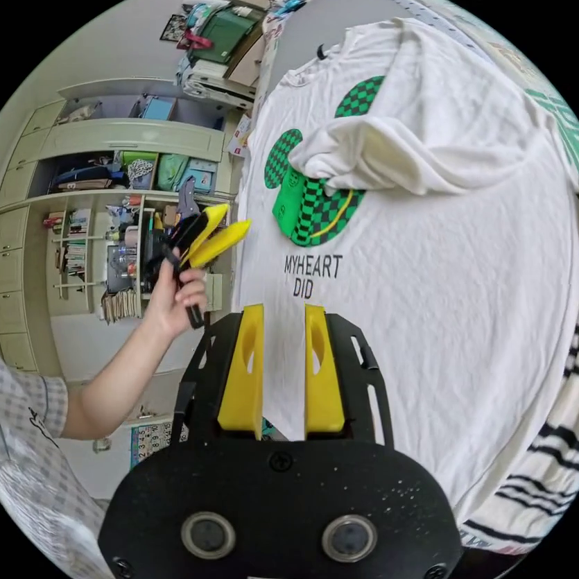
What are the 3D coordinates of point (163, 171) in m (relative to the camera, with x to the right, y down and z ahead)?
(-1.270, -1.256, 1.568)

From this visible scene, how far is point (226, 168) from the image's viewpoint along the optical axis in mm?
1903

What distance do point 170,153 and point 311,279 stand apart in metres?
2.275

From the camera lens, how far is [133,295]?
5.025 ft

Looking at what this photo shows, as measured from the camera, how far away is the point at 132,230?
1491 mm

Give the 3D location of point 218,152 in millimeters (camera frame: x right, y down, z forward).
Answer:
(-762, -1551, 1811)

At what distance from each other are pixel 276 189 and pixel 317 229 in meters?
0.143

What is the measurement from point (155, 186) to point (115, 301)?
122.0 cm

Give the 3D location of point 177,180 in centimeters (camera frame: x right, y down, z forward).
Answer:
(-115.3, -117.5, 168.6)

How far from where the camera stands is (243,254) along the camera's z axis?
1.411 ft

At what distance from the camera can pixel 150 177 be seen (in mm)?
1475

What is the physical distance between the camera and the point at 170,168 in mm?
1592

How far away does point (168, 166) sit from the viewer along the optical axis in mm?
1572

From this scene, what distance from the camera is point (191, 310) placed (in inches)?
10.96

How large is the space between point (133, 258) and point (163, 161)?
1051 millimetres

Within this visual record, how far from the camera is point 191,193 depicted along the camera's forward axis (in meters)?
1.325
